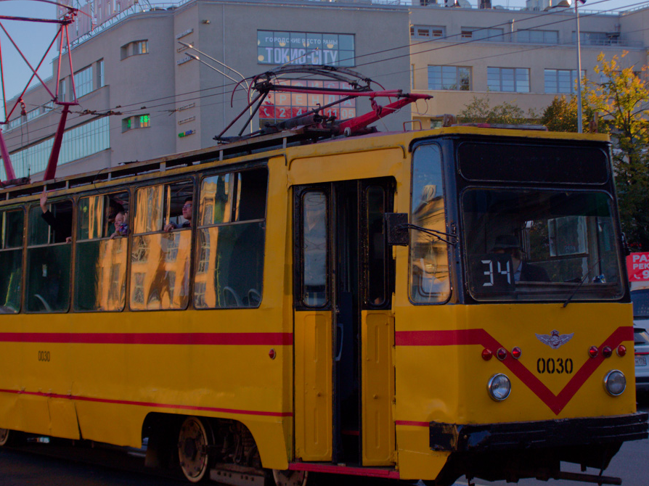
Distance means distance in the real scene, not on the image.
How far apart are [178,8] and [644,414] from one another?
5063 centimetres

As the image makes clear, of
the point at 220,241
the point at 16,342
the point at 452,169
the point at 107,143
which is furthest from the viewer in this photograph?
the point at 107,143

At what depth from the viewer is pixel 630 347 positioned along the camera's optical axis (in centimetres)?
775

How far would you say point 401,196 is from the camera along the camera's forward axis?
7.53 meters

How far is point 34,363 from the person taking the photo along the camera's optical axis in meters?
11.1

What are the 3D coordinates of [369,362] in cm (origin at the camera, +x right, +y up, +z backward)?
(35, -91, -769)

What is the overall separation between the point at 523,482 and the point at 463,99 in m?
55.7

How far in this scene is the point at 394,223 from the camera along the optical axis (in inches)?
284

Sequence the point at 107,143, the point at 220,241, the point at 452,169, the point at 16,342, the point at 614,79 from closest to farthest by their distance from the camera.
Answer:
the point at 452,169, the point at 220,241, the point at 16,342, the point at 614,79, the point at 107,143

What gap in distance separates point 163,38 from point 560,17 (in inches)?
1300

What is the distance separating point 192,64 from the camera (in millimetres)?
52580

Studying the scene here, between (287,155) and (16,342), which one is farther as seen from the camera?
(16,342)

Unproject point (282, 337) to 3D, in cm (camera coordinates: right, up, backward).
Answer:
(-34, -76, -802)

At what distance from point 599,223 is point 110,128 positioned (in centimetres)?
4978

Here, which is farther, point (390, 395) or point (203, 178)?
point (203, 178)

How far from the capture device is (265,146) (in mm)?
8646

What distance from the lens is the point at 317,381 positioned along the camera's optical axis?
7859 millimetres

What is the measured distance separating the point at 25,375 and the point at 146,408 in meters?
2.56

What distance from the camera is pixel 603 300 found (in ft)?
25.1

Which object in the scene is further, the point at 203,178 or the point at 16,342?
the point at 16,342

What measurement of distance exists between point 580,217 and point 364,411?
2224 millimetres

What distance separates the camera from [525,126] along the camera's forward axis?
26.2ft

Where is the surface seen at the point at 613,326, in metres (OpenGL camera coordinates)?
(2.18, -0.63, -7.66)
